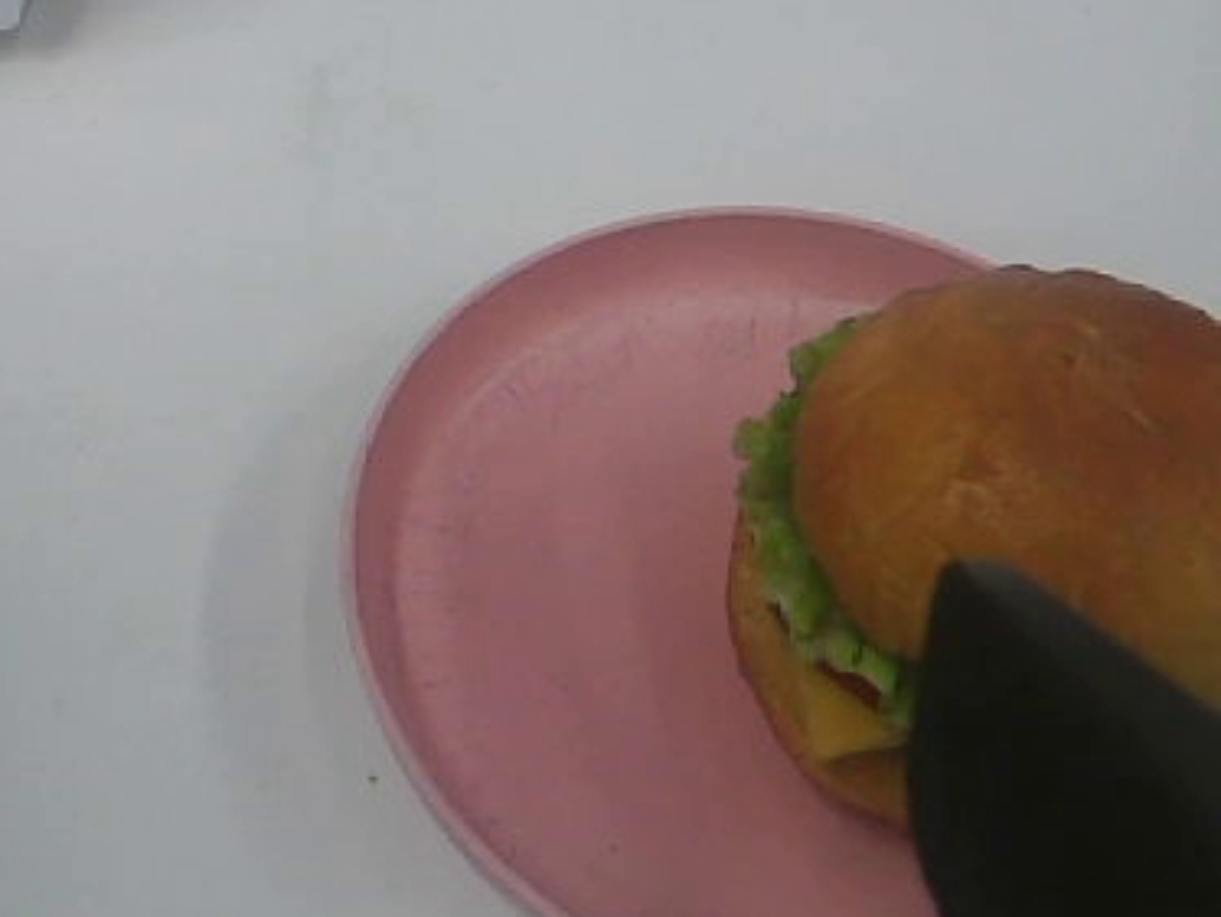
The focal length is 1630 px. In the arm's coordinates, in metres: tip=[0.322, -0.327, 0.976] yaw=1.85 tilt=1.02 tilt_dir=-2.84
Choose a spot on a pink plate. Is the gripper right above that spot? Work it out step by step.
Pink plate: pixel (537, 507)
Spot straight below the gripper: below the image
Offset right in the image ≈ 0.019 m
Offset up in the image ≈ 0.152 m
Image right, in the arm's axes = (cos(yaw), sin(yaw)) = (cos(1.85), sin(1.85)) = (-0.276, 0.961)
Image up, in the arm's axes = (-sin(yaw), cos(yaw)) = (-0.961, -0.276)
Move = offset right * image right + offset up * image up = 0.019 * (-0.276, 0.961) + 0.152 * (-0.961, -0.276) = (-0.151, -0.024) m
Goal = tip + move = (0.322, -0.327) + (-0.151, -0.024) = (0.171, -0.351) m
Distance to move = sqrt((-0.151)^2 + (-0.024)^2) = 0.153 m
Lined up (within 0.02 m)? 0.153 >= 0.02, so no
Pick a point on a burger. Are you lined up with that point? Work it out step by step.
Burger: pixel (1043, 471)
Spot straight below the gripper: below the image
Offset right in the image ≈ 0.100 m
Offset up in the image ≈ 0.100 m
Image right, in the arm's axes = (cos(yaw), sin(yaw)) = (cos(1.85), sin(1.85)) = (-0.276, 0.961)
Image up, in the arm's axes = (-sin(yaw), cos(yaw)) = (-0.961, -0.276)
Move = offset right * image right + offset up * image up = 0.100 * (-0.276, 0.961) + 0.100 * (-0.961, -0.276) = (-0.124, 0.069) m
Goal = tip + move = (0.322, -0.327) + (-0.124, 0.069) = (0.198, -0.258) m
Distance to move = sqrt((-0.124)^2 + 0.069^2) = 0.142 m
Lined up (within 0.02 m)? 0.142 >= 0.02, so no
